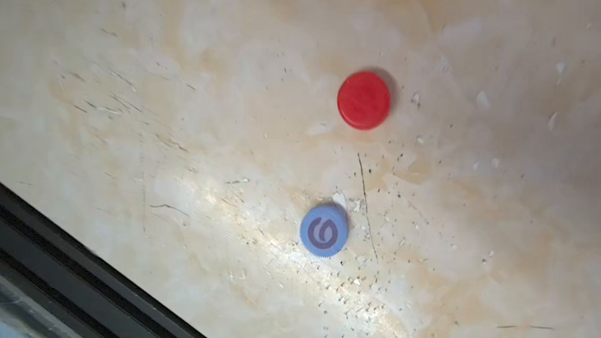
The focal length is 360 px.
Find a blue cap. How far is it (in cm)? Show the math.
Position in the image: (323, 226)
Edges: (300, 230), (348, 230)
Size in the image = 348 - 300 = 48 px
Actual size ≈ 3.1 cm
Distance = focal length × actual size / size in the image = 360 × 3.1 / 48 = 23.2 cm
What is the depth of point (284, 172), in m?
0.233
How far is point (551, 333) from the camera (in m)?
0.225
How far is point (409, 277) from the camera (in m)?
0.232
